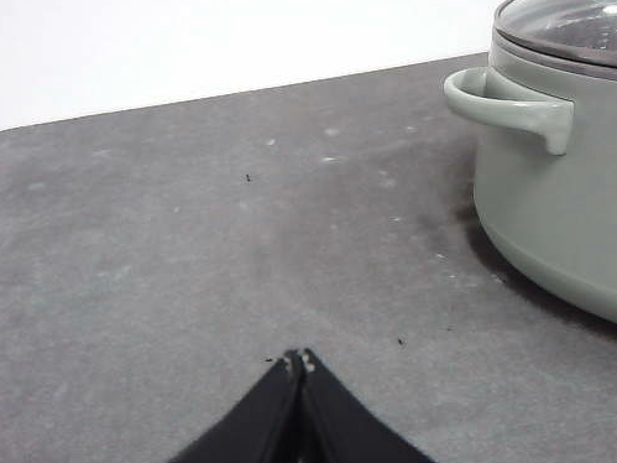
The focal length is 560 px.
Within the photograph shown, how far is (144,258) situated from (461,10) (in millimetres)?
581

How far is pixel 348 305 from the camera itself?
0.347 metres

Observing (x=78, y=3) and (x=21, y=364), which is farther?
(x=78, y=3)

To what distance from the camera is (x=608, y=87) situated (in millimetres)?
237

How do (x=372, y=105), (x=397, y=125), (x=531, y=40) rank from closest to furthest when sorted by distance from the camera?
(x=531, y=40), (x=397, y=125), (x=372, y=105)

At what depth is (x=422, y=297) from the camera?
34.5 cm

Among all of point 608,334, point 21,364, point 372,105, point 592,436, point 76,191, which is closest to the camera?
point 592,436

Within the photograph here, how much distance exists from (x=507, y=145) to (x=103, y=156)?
1.480ft

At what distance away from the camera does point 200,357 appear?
31.9cm

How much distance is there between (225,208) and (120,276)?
0.361ft

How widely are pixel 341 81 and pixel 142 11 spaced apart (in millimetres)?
258

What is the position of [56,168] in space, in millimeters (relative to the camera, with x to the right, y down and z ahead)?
(-267, -66, 595)

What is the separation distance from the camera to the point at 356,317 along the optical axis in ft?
1.103

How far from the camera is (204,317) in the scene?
0.350 metres

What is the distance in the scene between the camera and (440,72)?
0.720 meters

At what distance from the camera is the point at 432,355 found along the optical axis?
302mm

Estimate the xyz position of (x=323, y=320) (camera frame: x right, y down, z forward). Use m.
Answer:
(0.009, 0.054, 0.337)

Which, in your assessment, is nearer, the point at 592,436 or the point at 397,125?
the point at 592,436

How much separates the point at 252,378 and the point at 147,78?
53.9cm

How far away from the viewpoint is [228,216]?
0.461 metres

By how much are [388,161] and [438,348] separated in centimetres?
24.5

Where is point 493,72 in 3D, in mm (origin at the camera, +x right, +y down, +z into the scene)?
(98, -84, 305)

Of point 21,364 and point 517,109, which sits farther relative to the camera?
point 21,364
